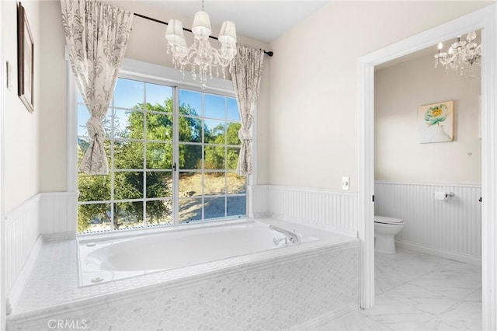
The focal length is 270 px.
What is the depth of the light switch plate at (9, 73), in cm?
118.3
